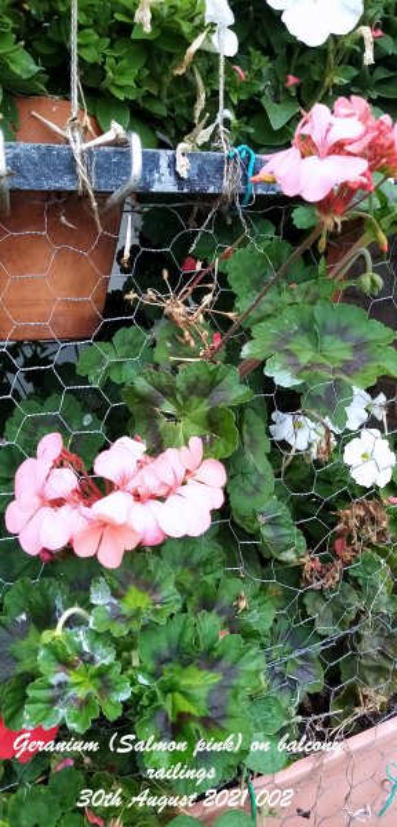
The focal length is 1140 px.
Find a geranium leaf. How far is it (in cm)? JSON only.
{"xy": [196, 689], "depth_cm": 79.9}
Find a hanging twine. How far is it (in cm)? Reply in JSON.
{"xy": [224, 137], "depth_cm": 90.1}
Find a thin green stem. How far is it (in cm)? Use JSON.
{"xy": [268, 287], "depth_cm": 86.5}
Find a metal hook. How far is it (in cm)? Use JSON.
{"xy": [133, 178], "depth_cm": 81.9}
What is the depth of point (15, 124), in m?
0.88
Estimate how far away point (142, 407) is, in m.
0.86
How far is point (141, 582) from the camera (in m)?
0.82
